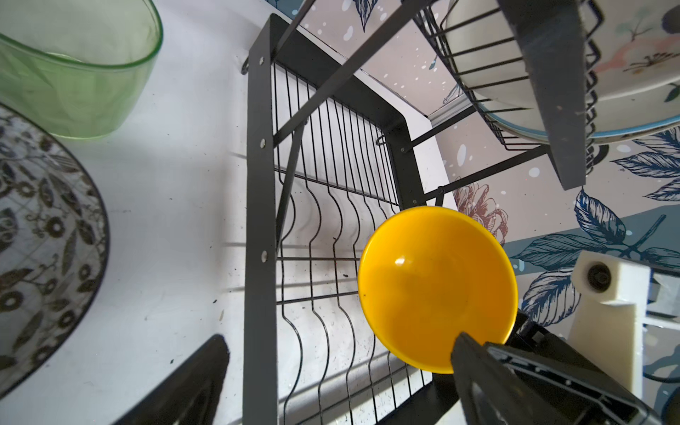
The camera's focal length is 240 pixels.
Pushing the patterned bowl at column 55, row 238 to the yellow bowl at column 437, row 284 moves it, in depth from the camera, farther
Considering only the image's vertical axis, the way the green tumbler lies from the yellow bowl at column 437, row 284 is up.
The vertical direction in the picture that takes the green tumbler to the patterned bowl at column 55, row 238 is down.
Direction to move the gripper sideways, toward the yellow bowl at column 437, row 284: right.
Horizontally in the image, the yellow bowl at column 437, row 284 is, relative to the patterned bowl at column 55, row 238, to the right.
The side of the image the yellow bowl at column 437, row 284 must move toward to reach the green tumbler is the left.
